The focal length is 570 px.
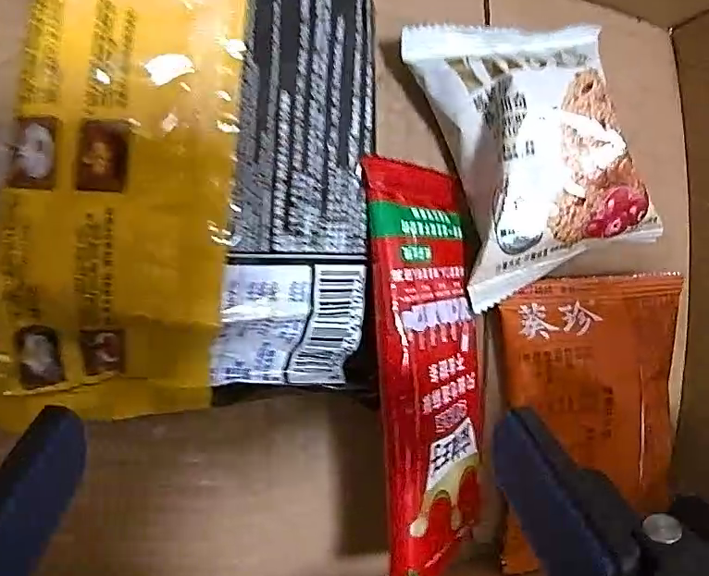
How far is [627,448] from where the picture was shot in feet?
0.623

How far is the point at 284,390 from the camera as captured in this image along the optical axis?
171 mm

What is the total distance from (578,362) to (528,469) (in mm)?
105

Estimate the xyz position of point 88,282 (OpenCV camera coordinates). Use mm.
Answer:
(-64, -1, 126)

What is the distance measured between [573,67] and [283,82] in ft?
0.341

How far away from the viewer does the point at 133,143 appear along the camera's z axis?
0.124 meters

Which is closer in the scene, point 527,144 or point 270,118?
point 270,118

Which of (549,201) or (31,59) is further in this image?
(549,201)

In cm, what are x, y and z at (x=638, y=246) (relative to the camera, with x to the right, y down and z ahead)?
(12.6, -1.6, 22.8)

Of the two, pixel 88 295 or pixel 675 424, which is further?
pixel 675 424

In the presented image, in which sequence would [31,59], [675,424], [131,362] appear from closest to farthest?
[31,59], [131,362], [675,424]

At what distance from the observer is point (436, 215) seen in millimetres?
175

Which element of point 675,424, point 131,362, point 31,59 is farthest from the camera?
point 675,424

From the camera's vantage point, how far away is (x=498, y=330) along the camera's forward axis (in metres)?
0.201

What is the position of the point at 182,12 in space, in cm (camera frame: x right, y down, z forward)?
(-4.1, -6.7, 12.2)

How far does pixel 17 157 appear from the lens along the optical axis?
4.54 inches

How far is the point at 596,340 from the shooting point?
195 mm

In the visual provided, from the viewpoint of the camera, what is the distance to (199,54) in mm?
125

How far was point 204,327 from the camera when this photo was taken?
14.1cm

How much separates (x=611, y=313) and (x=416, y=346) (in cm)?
8.9

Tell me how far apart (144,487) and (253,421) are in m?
0.042

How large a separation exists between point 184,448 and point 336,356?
0.057 metres

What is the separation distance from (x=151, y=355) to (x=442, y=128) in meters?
0.121
